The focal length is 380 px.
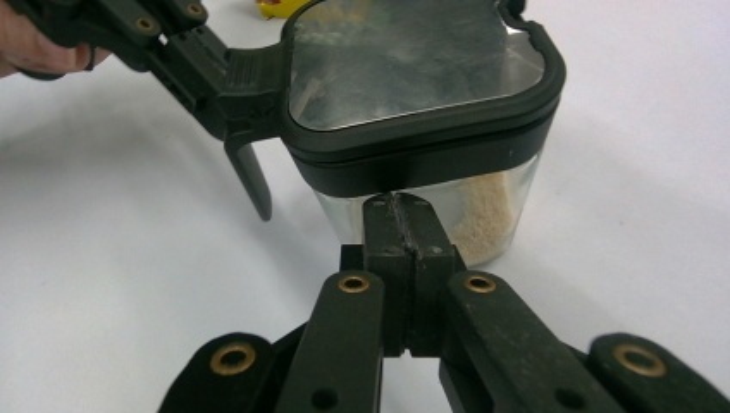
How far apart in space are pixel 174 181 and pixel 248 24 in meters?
0.15

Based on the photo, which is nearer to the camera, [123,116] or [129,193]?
[129,193]

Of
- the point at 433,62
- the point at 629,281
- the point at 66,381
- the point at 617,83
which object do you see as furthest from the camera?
the point at 617,83

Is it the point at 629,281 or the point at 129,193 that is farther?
the point at 129,193

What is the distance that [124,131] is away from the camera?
0.825ft

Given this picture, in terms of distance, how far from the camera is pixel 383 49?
9.6cm

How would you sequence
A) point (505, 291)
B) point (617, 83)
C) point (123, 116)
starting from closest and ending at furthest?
point (505, 291), point (617, 83), point (123, 116)

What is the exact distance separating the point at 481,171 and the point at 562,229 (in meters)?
0.07

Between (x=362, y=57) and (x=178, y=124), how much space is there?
19.4 centimetres

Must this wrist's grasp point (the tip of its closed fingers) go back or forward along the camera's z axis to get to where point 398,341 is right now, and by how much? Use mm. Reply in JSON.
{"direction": "back", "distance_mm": 35}

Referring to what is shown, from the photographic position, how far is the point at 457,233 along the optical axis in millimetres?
120

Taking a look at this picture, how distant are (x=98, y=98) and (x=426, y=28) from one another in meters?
0.28

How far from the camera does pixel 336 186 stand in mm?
92

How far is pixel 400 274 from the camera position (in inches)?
2.98

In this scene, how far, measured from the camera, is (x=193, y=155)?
22.6 centimetres

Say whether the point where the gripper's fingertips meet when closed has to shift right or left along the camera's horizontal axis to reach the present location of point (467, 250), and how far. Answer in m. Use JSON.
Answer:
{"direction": "right", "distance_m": 0.029}

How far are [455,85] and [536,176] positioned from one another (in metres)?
0.10

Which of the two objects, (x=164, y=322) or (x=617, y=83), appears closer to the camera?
(x=164, y=322)

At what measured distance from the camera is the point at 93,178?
0.760 ft

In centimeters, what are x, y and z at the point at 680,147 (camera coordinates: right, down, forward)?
(14.4, -2.7, 16.9)

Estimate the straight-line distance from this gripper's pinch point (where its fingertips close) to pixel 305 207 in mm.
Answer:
86

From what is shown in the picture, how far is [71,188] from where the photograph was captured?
9.06 inches

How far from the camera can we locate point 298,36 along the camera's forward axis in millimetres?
106

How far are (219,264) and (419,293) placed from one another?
0.439 feet

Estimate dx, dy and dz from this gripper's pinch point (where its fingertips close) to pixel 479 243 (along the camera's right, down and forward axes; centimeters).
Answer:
(3.3, 0.7, 2.4)

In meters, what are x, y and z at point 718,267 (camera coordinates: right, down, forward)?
(0.132, 0.023, 0.139)

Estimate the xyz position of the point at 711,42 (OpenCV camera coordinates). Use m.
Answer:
(0.187, -0.088, 0.200)
